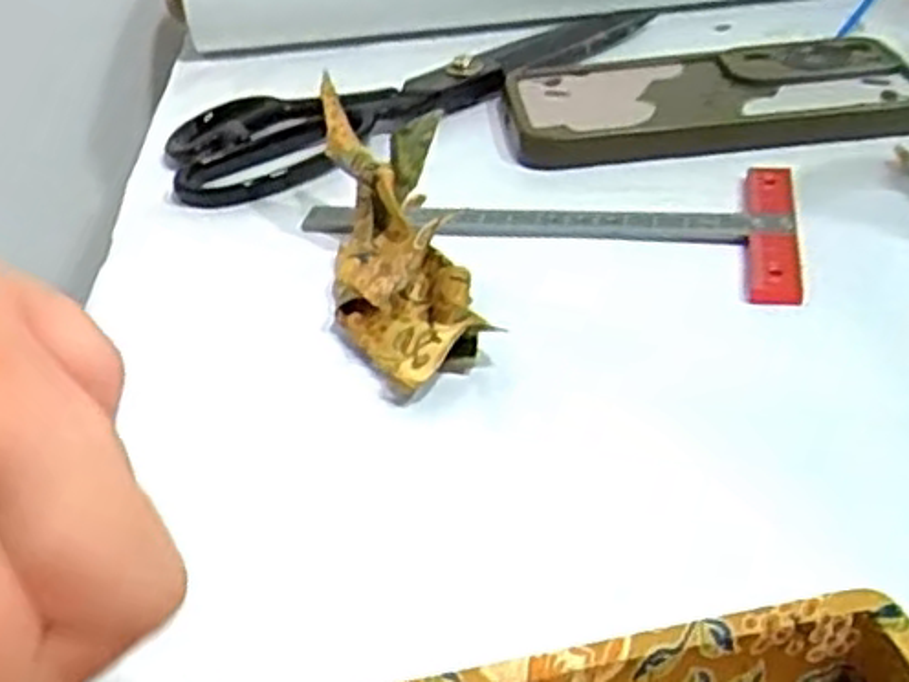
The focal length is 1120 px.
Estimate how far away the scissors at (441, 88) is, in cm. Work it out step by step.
Edge pixels: (168, 164), (656, 13)
Physical size across the line of sight ≈ 22.1 cm
Size in pixels = √((656 - 168)² + (164 - 13)²) = 511 px
Depth = focal length · physical size / size in pixels = 1120 · 22.1 / 511 = 48.4 cm
